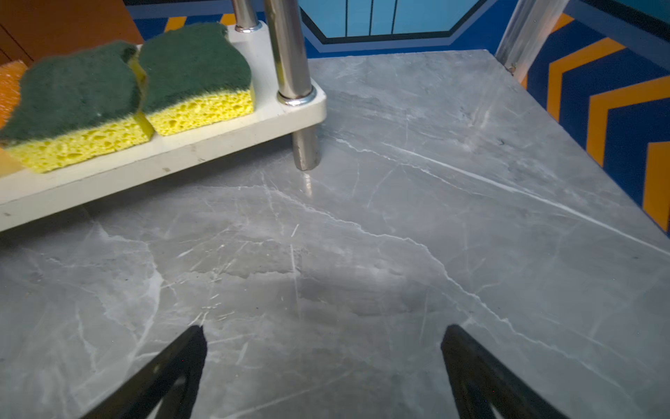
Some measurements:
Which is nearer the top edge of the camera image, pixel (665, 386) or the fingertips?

The fingertips.

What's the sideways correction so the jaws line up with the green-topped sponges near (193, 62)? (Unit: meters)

0.095m to the left.

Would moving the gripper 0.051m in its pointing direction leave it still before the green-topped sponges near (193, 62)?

yep

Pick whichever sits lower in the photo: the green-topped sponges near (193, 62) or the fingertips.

The fingertips.

